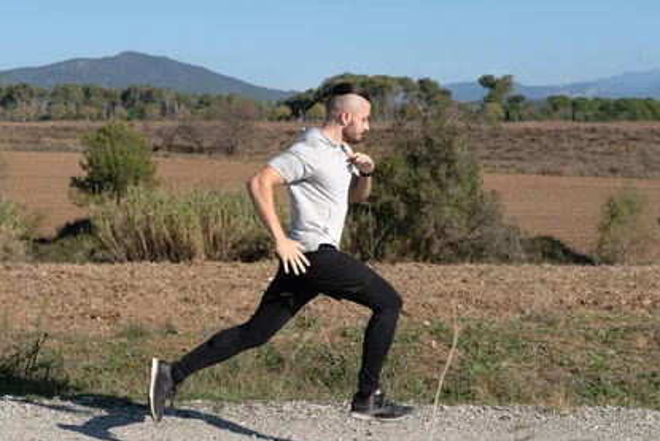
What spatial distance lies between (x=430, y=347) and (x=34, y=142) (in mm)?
69335

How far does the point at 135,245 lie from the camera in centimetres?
1647

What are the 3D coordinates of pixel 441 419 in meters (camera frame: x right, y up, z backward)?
(0.61, -1.09, -6.48)

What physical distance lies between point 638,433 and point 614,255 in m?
21.4

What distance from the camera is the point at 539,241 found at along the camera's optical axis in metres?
26.7

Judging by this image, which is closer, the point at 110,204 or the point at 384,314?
the point at 384,314

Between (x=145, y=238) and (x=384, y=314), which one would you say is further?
(x=145, y=238)

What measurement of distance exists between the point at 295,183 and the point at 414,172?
13.8m

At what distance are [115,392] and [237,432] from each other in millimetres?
1423

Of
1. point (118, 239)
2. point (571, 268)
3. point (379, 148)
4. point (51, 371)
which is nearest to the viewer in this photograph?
point (51, 371)

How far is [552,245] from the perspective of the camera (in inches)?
1071

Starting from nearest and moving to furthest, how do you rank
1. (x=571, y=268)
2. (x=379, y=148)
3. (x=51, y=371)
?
1. (x=51, y=371)
2. (x=571, y=268)
3. (x=379, y=148)

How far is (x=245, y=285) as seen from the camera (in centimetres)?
1180

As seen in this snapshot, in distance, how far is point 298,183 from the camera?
594 centimetres

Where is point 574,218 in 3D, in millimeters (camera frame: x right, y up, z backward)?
(7915, 51, -38195)

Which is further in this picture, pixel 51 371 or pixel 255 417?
pixel 51 371

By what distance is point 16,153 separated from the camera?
2461 inches

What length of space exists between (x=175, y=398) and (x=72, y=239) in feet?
66.5

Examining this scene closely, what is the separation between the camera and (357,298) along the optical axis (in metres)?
6.04

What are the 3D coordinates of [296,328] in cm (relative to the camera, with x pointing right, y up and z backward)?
(-27, -86, -943)

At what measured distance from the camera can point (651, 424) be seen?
6334 millimetres

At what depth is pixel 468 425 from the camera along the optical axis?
632 centimetres

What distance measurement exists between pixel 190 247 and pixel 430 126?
5908 millimetres
